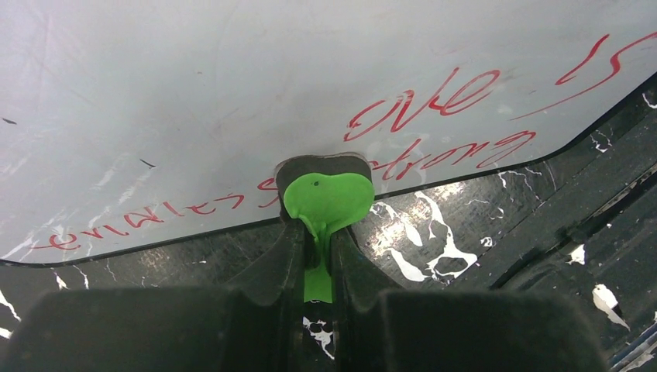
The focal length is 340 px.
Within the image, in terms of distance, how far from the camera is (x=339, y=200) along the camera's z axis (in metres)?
0.124

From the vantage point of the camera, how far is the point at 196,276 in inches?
7.67

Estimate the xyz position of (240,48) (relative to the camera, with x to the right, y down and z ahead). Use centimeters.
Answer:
(-2.0, -3.5, 8.2)

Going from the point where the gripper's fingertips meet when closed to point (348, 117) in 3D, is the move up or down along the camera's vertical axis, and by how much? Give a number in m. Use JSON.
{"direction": "up", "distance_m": 0.042}

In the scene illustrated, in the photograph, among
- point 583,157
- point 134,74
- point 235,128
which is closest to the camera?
point 134,74

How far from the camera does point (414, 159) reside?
0.151 m

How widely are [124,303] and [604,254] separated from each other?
24.6cm

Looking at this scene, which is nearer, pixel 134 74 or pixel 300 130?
pixel 134 74

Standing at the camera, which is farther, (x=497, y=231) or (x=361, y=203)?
(x=497, y=231)

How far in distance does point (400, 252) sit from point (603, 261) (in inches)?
4.72

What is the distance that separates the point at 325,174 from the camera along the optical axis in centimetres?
11.9

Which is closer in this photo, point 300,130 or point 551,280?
point 300,130

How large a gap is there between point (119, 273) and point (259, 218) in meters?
0.094

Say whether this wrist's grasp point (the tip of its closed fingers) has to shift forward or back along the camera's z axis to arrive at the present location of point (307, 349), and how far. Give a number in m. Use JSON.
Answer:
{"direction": "forward", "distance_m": 0.044}

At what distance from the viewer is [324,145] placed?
0.125 metres

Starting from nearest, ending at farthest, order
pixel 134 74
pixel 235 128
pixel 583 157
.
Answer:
pixel 134 74, pixel 235 128, pixel 583 157

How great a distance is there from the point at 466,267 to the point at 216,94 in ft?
0.542

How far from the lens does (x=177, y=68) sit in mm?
85

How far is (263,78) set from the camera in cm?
9.2

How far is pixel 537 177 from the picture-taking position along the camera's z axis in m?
0.191

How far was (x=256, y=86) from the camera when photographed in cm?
9.4

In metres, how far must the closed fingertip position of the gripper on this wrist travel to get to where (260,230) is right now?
0.056

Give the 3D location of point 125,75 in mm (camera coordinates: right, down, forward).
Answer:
(-51, -29, 85)

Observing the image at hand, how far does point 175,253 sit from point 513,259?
198 mm

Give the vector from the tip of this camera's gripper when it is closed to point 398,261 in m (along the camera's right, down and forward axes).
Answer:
(0.046, 0.024, 0.043)

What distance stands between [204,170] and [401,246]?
0.119 meters

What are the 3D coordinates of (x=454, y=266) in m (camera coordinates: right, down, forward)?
(0.076, 0.044, 0.192)
